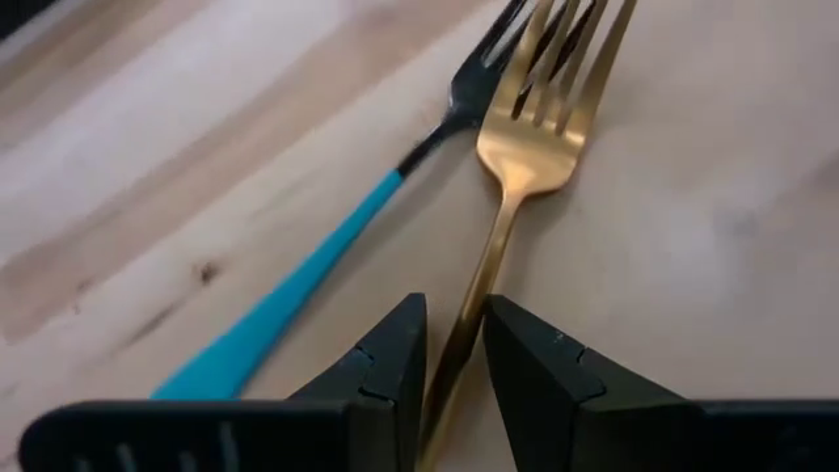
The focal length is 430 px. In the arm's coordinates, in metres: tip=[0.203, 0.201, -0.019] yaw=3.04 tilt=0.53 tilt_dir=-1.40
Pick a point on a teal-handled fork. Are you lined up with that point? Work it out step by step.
Teal-handled fork: at (344, 249)
Going straight down, the gripper lands at: (461, 313)
Offset right in the image ≈ -0.029 m
Offset up in the image ≈ 0.016 m
Image right, in the arm's axes = (cos(yaw), sin(yaw)) = (cos(3.04), sin(3.04)) = (-0.995, 0.101)
Image up, in the arm's axes = (-sin(yaw), cos(yaw)) = (-0.101, -0.995)
Move = offset right × image right + offset up × image up = -0.029 × (-0.995, 0.101) + 0.016 × (-0.101, -0.995) = (0.027, -0.019) m
Target = tip + move = (0.203, 0.201) + (0.027, -0.019) = (0.230, 0.182) m
Length of the move = √(0.027² + (-0.019)²) = 0.033 m
Lined up (within 0.02 m)? 0.033 ≥ 0.02, so no
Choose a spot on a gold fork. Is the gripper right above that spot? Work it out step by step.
Gold fork: at (531, 157)
Going straight down, the gripper lands at: (461, 313)
Offset right in the image ≈ 0.018 m
Offset up in the image ≈ 0.037 m
Image right, in the arm's axes = (cos(yaw), sin(yaw)) = (cos(3.04), sin(3.04)) = (-0.995, 0.101)
Image up, in the arm's axes = (-sin(yaw), cos(yaw)) = (-0.101, -0.995)
Move = offset right × image right + offset up × image up = 0.018 × (-0.995, 0.101) + 0.037 × (-0.101, -0.995) = (-0.022, -0.035) m
Target = tip + move = (0.203, 0.201) + (-0.022, -0.035) = (0.181, 0.166) m
Length of the move = √((-0.022)² + (-0.035)²) = 0.041 m
Lined up (within 0.02 m)? 0.041 ≥ 0.02, so no
